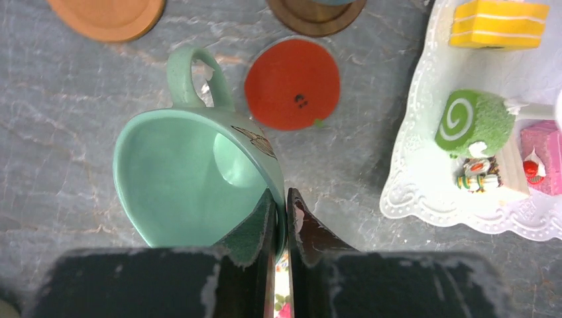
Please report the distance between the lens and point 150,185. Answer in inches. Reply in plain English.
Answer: That's 6.0 inches.
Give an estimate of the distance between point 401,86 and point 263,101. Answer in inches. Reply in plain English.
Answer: Approximately 5.0 inches.
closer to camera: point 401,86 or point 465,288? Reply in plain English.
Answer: Point 465,288, by the look of it.
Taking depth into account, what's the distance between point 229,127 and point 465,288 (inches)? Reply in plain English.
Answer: I'd say 4.0 inches.
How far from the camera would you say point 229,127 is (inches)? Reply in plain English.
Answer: 4.7 inches, roughly.
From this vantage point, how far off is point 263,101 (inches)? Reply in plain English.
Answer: Approximately 9.9 inches.
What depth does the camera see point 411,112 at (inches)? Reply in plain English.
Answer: 10.0 inches, roughly.
